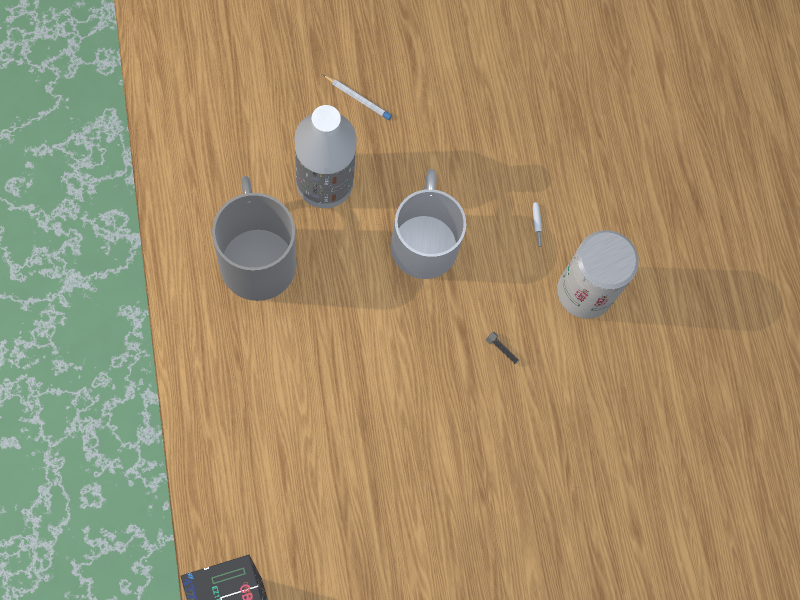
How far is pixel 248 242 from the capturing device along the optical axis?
1430mm

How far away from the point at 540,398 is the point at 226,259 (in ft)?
1.256

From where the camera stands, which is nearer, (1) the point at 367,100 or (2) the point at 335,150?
(2) the point at 335,150

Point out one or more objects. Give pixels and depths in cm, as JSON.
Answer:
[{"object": "can", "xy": [597, 274], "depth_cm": 132.1}, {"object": "plug", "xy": [537, 222], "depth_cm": 145.6}]

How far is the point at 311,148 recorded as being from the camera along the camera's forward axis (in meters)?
1.325

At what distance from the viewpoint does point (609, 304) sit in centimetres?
139.0

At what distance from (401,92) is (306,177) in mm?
196

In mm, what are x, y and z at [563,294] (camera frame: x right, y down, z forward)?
(184, -6, 1412)

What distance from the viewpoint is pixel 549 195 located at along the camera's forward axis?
1.475m

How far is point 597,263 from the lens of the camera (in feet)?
4.346

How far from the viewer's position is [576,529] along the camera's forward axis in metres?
1.364

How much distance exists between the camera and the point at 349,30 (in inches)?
59.86

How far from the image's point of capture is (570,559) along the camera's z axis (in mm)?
1355

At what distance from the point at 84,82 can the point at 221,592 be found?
5.228ft

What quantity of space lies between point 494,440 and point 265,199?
1.196 ft

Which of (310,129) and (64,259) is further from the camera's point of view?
(64,259)

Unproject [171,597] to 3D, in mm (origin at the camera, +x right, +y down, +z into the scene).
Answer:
(-394, 512, 2160)
